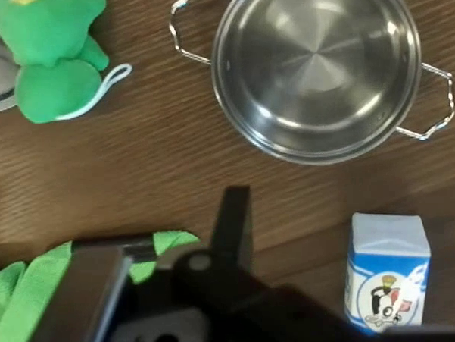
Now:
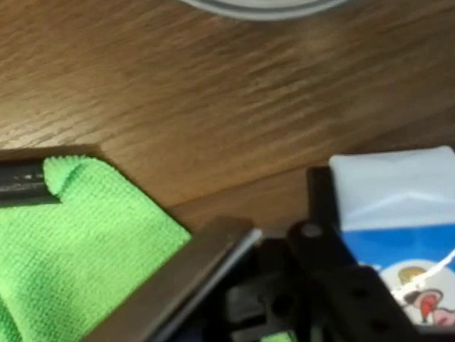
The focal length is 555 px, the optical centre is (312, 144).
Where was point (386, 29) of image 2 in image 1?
[368, 157]
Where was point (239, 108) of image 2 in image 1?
[281, 199]
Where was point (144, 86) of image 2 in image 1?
[223, 187]
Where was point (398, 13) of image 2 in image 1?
[374, 149]
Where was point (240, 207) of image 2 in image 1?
[275, 258]
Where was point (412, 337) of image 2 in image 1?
on the gripper
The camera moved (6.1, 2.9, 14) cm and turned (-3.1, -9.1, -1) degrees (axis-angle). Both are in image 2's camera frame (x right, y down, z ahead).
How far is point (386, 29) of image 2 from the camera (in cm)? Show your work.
Match in image 1: (368, 157)
Lens distortion: small
Without the rotation = (368, 157) rotated by (3.1, 9.1, 1) degrees = (459, 129)
Shift in y = 129 - 29 = 100 px
Pixels from centre = 129 - 144 = -15 px
Depth = (focal length * move down - pixels from centre * move ahead) / shift = (555 * 2.9 - (-15) * 14) / 100 = (1609.5 - (-210)) / 100 = 1819.5 / 100 = 18.2 cm
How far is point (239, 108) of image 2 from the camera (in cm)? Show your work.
Match in image 1: (281, 199)
Lens distortion: small
Without the rotation = (281, 199) rotated by (3.1, 9.1, 1) degrees = (369, 169)
Shift in x = 369 - 239 = 130 px
Pixels from centre = 369 - 312 = 57 px
Depth = (focal length * move right - pixels from centre * move ahead) / shift = (555 * 6.1 - 57 * 14) / 130 = (3385.5 - 798) / 130 = 2587.5 / 130 = 19.9 cm
